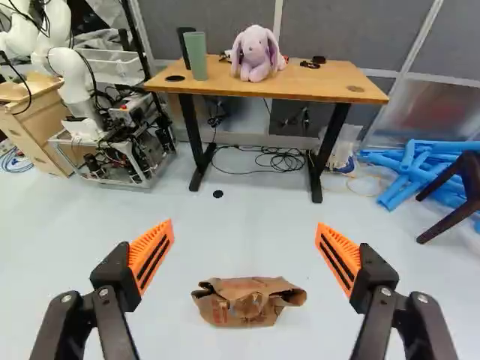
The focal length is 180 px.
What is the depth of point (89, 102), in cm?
90.5
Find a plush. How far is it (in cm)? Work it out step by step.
Position in the image: (256, 55)
Edge pixels: (231, 65), (278, 42)
Apparent span = sqrt((278 - 231)^2 + (65 - 42)^2) = 52 px
True span ≈ 23.5 cm
Distance = focal length * true span / apparent span = 180 * 23.5 / 52 = 81.3 cm
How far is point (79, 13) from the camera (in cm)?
232.5
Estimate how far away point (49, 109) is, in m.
1.11
